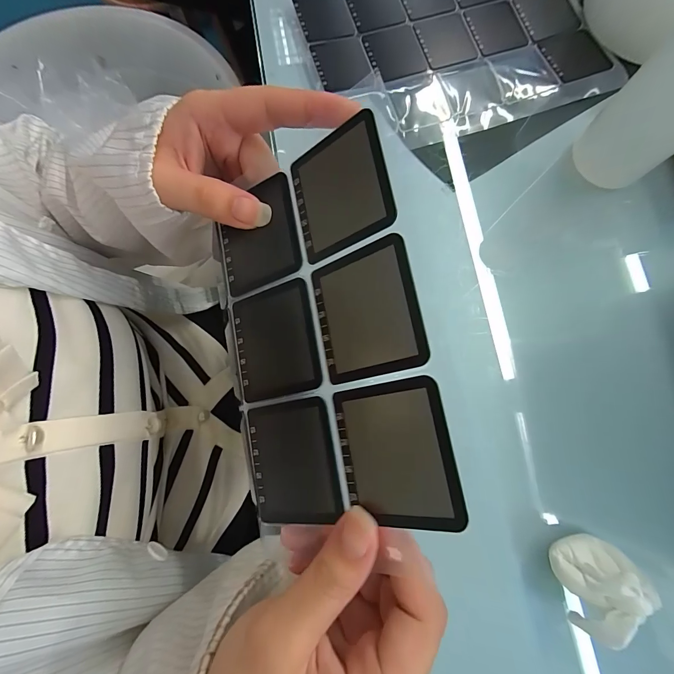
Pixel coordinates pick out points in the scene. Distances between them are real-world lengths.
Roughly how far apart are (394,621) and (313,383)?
9.8 cm

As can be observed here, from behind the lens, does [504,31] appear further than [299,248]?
Yes

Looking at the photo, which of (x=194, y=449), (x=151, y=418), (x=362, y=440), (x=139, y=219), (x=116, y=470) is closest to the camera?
(x=362, y=440)

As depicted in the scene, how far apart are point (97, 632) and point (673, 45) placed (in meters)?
0.526

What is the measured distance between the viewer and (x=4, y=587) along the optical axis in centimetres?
15.3

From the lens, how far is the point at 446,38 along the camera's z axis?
1.138 feet

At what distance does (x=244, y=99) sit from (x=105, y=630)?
31.8cm

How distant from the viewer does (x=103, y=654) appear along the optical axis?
20.4 centimetres

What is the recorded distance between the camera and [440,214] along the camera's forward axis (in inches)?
11.57

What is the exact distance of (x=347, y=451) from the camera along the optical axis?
148 mm

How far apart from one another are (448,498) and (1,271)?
26.1cm

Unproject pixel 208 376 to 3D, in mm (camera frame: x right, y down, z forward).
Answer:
(-135, 41, 351)

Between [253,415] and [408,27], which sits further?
[408,27]

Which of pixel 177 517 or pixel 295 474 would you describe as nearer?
pixel 295 474

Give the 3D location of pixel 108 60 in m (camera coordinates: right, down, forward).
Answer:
(-0.417, -0.505, 0.611)

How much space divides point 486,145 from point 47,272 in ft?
1.187

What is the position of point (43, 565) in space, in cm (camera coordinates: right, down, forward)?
(-15.9, 12.4, 18.2)

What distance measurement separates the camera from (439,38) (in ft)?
1.144

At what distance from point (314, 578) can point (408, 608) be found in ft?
0.122

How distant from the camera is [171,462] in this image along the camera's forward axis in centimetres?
31.1

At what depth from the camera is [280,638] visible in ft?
0.405

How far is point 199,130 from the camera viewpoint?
0.175 metres

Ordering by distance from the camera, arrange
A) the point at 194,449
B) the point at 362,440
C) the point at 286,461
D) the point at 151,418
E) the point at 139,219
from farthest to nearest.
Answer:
1. the point at 194,449
2. the point at 151,418
3. the point at 139,219
4. the point at 286,461
5. the point at 362,440
